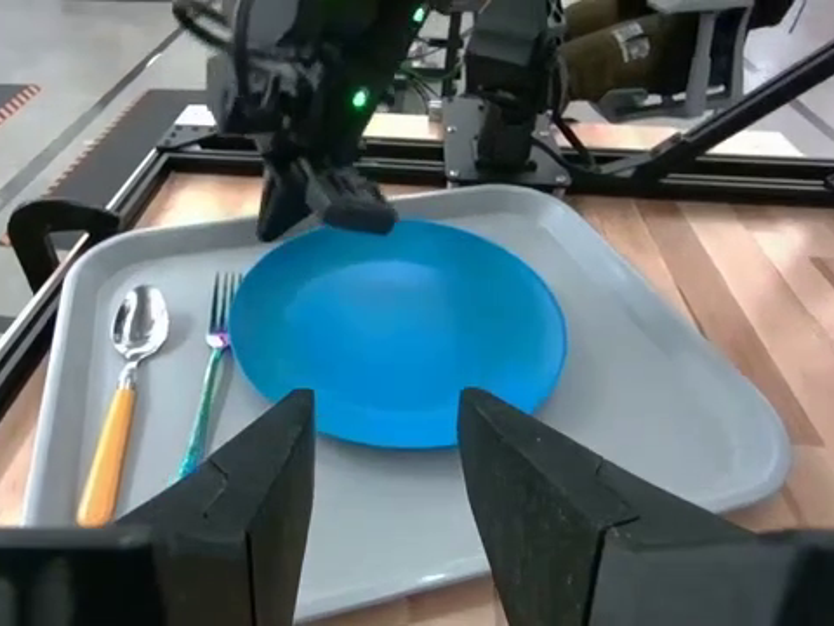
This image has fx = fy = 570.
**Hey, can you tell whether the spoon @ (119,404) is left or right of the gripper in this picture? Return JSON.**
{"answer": "left"}

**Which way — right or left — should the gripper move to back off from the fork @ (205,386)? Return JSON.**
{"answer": "right"}

